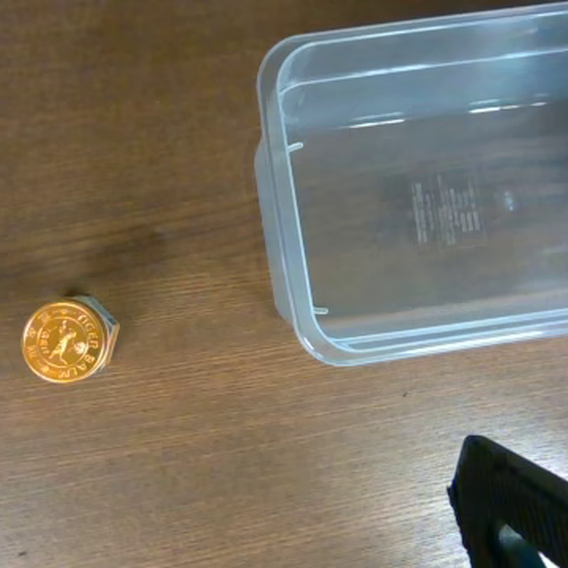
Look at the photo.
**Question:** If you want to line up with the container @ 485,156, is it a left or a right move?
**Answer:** From what I can see, right.

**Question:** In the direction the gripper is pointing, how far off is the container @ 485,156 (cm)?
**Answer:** 24 cm.

